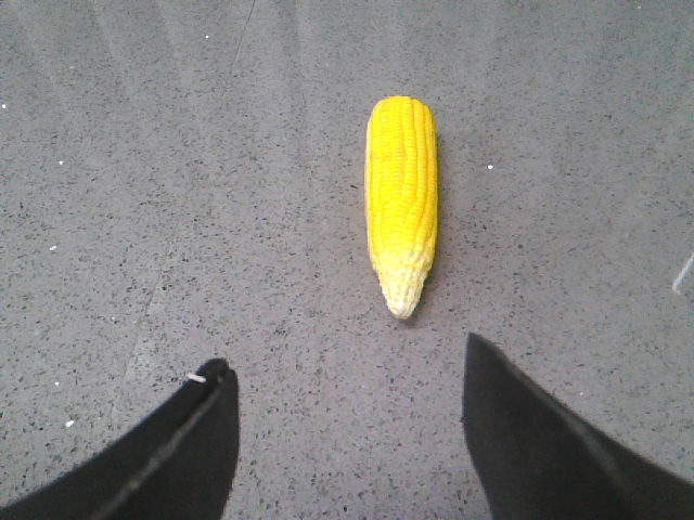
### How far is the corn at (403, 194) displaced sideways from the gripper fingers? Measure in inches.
Right by 1.3 inches.

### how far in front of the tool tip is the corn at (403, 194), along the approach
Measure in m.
Roughly 0.221 meters.

